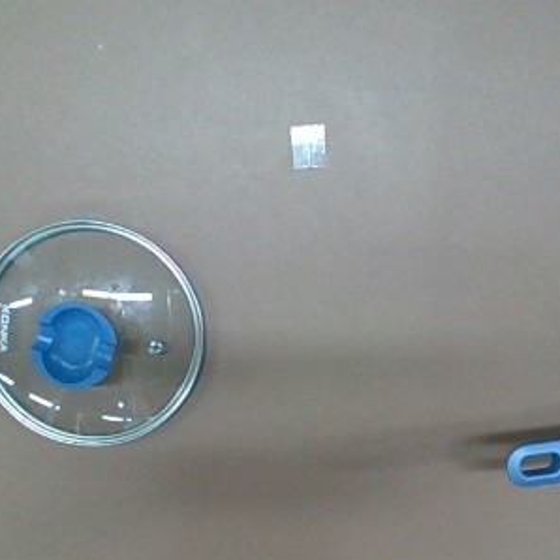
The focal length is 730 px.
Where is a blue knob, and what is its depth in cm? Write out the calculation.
Pixel: (74, 346)
Endpoints: (62, 386), (87, 305)
Span in the image = sqrt((87 - 62)**2 + (386 - 305)**2) = 85 px
Real span ~ 6.0 cm
Distance from the camera = focal length * real span / span in the image = 730 * 6.0 / 85 = 51.5 cm
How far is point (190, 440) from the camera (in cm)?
57.3
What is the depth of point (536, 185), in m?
0.54
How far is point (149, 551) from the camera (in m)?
0.59
